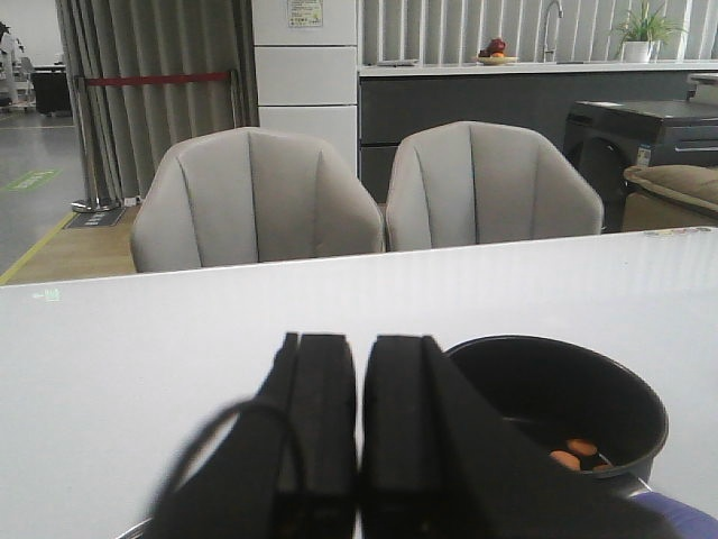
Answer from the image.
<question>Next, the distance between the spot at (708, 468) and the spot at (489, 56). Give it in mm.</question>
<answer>about 2888 mm</answer>
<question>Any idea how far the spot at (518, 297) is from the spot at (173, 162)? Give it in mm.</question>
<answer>about 669 mm</answer>
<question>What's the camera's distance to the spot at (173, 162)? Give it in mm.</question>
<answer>about 1037 mm</answer>
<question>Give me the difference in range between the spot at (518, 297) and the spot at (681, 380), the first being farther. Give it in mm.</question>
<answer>about 185 mm</answer>
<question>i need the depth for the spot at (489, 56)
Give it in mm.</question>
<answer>about 3038 mm</answer>
